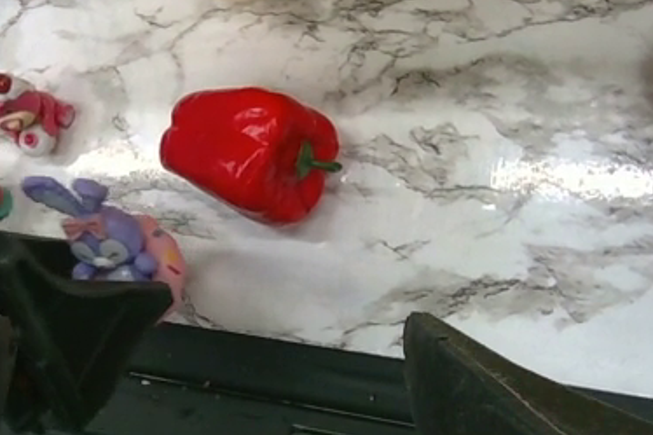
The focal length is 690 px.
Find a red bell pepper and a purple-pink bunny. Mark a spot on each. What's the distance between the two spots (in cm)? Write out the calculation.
Red bell pepper: at (248, 145), depth ~ 34.7 cm
Purple-pink bunny: at (105, 233), depth ~ 33.3 cm
Difference in the image plane ~ 8.2 cm
Depth difference = 34.7 - 33.3 = 1.4 cm
Distance = sqrt(difference in the image plane**2 + depth difference**2) = sqrt(8.2**2 + 1.4**2) = 8.3 cm
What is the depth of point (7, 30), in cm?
48.9
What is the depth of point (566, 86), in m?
0.364
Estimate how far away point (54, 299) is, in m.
0.271
